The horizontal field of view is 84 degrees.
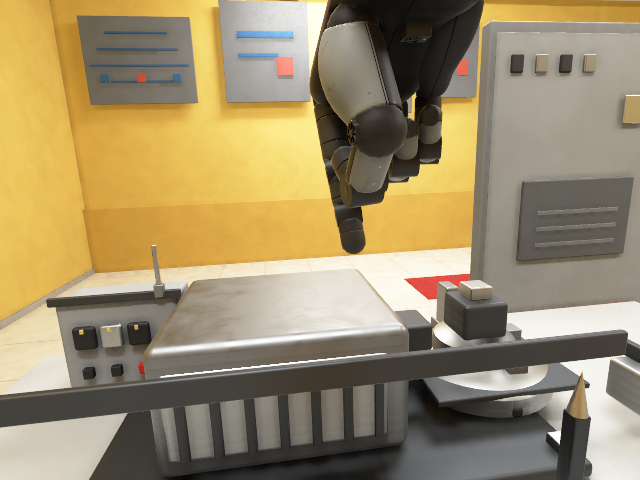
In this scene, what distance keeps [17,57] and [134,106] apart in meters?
1.228

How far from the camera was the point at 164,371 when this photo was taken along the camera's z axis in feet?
1.749

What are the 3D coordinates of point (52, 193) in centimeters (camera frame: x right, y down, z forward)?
(-314.7, -54.7, 421.7)

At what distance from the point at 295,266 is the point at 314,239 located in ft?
1.912

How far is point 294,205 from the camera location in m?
5.227

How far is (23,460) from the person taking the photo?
26.24 inches

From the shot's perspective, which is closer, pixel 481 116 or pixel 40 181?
pixel 481 116

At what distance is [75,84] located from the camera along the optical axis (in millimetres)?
4608

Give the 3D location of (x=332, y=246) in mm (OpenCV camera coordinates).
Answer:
(189, 98, 5426)

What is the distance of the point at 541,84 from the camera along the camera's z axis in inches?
64.62

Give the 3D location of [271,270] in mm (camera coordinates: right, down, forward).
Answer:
(-657, 413, 4856)

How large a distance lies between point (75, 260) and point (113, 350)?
463.7 cm

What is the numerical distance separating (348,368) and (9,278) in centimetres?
425.4

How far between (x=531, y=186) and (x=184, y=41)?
456.7 centimetres

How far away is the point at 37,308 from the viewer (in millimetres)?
3783

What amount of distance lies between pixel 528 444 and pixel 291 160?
4.840m

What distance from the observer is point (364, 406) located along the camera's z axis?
1.924 feet

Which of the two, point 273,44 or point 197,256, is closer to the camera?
point 273,44

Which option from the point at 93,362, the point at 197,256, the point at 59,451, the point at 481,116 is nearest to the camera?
the point at 59,451

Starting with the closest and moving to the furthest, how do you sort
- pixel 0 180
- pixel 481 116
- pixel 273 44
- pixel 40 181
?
pixel 481 116 → pixel 0 180 → pixel 40 181 → pixel 273 44

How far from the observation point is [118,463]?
0.614 m

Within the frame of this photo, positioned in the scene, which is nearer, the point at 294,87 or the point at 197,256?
the point at 294,87

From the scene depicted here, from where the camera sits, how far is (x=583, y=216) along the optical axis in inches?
70.25
